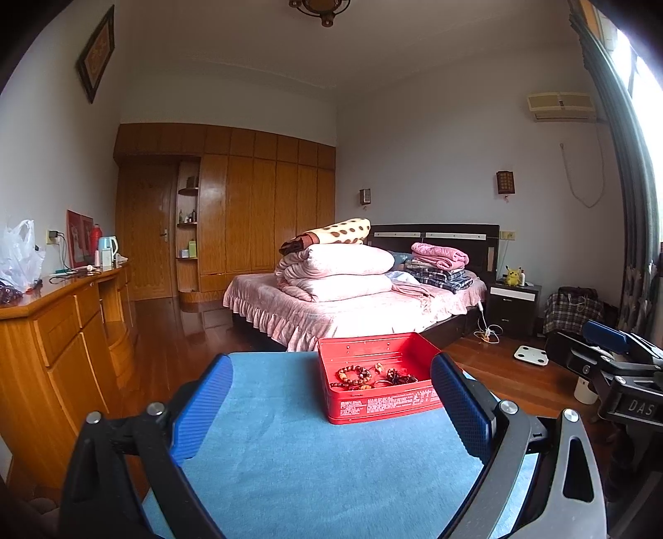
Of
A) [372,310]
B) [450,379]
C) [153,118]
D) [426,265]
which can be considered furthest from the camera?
[153,118]

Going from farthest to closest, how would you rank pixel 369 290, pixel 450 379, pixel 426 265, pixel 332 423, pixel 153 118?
pixel 153 118
pixel 426 265
pixel 369 290
pixel 332 423
pixel 450 379

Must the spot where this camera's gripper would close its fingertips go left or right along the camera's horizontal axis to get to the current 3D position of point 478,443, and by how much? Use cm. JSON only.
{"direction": "right", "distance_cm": 4.9}

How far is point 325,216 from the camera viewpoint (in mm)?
4256

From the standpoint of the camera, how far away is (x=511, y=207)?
81.02 inches

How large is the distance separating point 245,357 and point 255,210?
328.9 cm

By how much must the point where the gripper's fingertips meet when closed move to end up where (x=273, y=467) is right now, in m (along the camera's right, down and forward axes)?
(-0.078, 0.215, 0.140)

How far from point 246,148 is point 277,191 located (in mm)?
844

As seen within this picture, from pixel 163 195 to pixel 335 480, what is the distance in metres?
4.093

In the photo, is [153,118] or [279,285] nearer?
[279,285]

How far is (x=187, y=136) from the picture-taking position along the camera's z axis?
268.8 cm

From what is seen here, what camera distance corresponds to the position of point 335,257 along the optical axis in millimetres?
1403

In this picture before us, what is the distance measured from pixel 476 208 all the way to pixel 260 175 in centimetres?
296.5

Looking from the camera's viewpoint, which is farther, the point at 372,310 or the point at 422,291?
the point at 422,291

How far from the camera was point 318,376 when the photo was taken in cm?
52.8

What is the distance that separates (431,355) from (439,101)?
3372mm

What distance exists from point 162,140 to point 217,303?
96.51 inches

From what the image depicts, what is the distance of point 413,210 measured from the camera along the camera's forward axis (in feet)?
10.111

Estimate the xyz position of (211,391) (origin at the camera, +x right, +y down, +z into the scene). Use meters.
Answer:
(-0.048, 0.043, 0.086)

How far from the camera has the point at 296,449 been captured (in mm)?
311

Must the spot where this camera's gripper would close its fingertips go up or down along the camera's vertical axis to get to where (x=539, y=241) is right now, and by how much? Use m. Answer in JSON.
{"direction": "up", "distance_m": 0.433}

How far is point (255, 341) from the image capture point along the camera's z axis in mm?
2070

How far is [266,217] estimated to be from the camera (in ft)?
11.931

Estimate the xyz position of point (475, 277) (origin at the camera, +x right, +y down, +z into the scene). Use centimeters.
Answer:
(141.2, -4.3, 222.7)

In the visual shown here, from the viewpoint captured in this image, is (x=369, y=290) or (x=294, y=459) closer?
(x=294, y=459)

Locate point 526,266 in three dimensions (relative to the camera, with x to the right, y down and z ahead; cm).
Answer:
(195.4, -15.7, 201.0)

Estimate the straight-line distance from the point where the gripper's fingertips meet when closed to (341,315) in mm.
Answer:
1084
